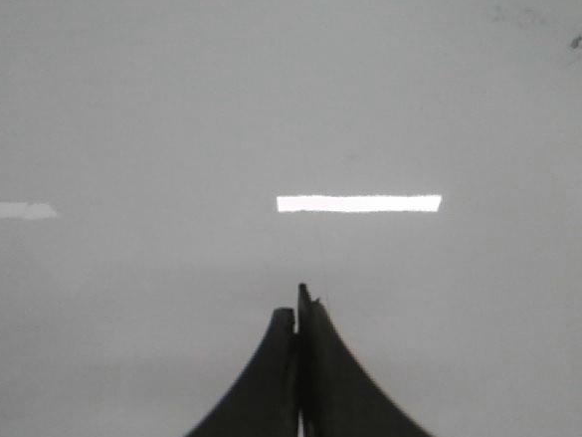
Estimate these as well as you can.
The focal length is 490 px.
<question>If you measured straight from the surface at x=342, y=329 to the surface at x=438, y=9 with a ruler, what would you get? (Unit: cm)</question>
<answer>21.9 cm.</answer>
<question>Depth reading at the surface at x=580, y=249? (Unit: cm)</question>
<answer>29.6 cm.</answer>
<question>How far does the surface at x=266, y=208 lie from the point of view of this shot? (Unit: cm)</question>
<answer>31.3 cm.</answer>
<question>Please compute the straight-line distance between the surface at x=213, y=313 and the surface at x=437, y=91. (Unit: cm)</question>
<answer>20.3 cm.</answer>
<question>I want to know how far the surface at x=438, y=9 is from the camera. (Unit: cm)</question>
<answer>32.6 cm.</answer>
